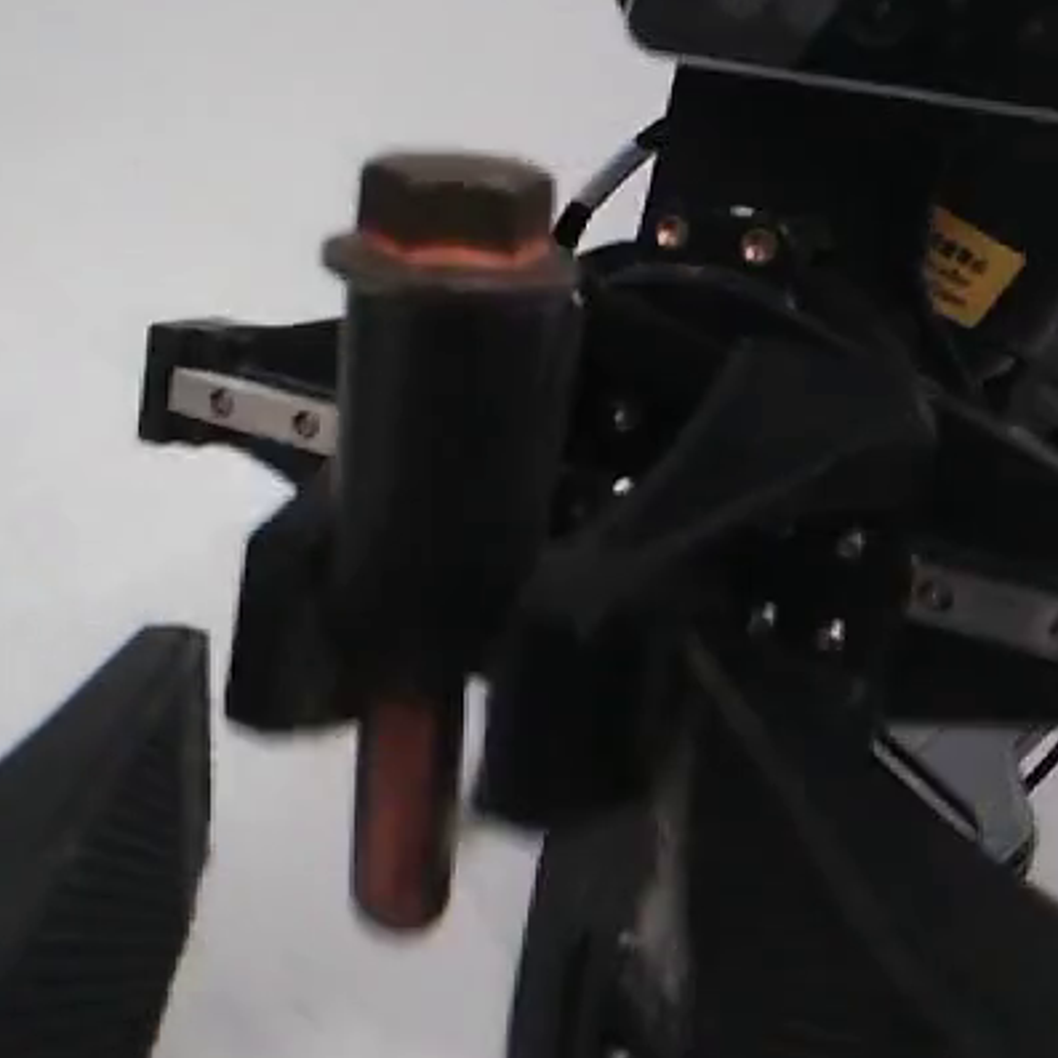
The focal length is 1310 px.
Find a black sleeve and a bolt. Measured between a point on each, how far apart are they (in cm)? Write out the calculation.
Black sleeve: at (451, 521), depth ≈ 10.9 cm
Bolt: at (446, 241), depth ≈ 10.5 cm
Offset across the image ≈ 2.3 cm
Depth offset = 10.9 − 10.5 = 0.4 cm
Total distance = √(offset across the image² + depth offset²) = √(2.3² + 0.4²) = 2.3 cm
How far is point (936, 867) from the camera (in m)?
0.080
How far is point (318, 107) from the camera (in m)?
0.743
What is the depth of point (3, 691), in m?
0.494
